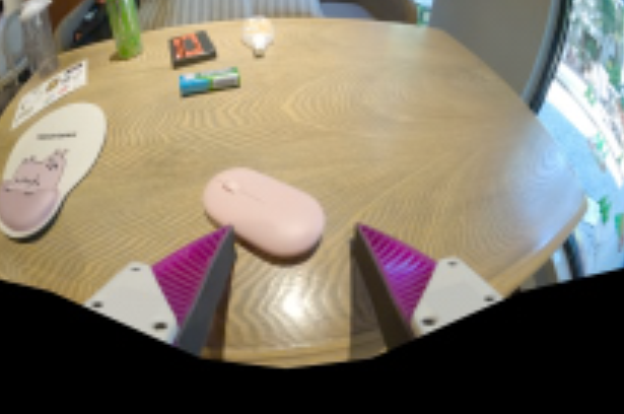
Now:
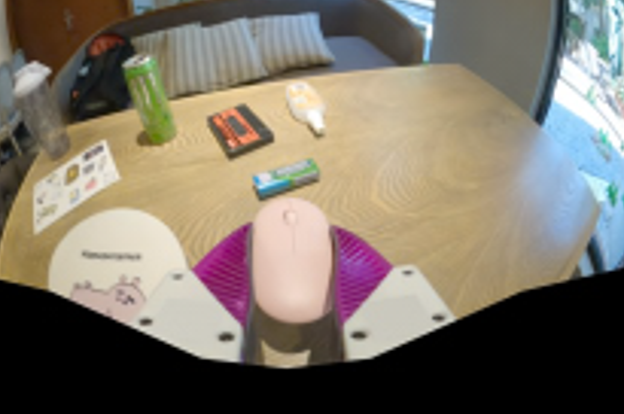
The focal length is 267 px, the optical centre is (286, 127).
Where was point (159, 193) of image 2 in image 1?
[110, 91]
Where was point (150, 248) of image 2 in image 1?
[85, 128]
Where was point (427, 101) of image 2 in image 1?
[386, 46]
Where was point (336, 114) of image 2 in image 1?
[284, 43]
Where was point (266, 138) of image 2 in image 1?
[209, 53]
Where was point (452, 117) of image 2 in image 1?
[408, 61]
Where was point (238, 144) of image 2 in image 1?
[183, 56]
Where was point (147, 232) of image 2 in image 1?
[88, 117]
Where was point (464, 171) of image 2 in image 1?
[400, 104]
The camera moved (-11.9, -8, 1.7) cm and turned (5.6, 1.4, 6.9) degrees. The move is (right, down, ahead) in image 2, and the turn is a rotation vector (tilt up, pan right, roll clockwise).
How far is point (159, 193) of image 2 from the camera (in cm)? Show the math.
Same point in image 1: (110, 91)
Lens distortion: too large to triangulate
Estimated depth ≈ 33.8 cm
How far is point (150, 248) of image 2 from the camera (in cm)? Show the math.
Same point in image 1: (85, 128)
Lens distortion: too large to triangulate
Estimated depth ≈ 26.1 cm
